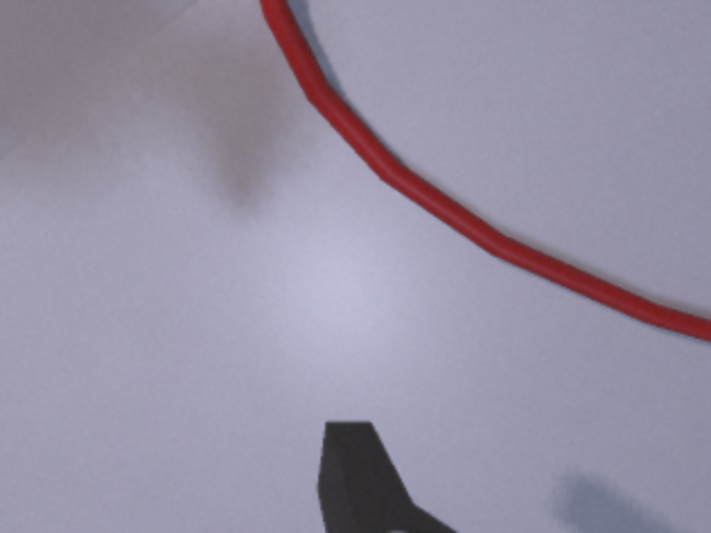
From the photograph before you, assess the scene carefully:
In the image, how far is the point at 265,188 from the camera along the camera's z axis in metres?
0.16

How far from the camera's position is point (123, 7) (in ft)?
0.44

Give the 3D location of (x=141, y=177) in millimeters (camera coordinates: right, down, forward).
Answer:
(-58, -24, 149)

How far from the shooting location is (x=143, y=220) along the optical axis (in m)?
0.15

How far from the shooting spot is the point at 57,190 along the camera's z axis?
0.476ft

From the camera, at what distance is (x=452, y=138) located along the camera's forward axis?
16.4 centimetres

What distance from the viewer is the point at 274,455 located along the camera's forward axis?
0.20 m

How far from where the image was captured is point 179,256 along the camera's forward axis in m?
0.16

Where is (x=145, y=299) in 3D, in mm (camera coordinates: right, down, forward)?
(-62, 10, 164)

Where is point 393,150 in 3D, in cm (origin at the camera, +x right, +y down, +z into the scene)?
(0.8, -3.1, 16.2)

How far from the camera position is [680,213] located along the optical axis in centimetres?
18.9

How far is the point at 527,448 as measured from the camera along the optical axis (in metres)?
0.22
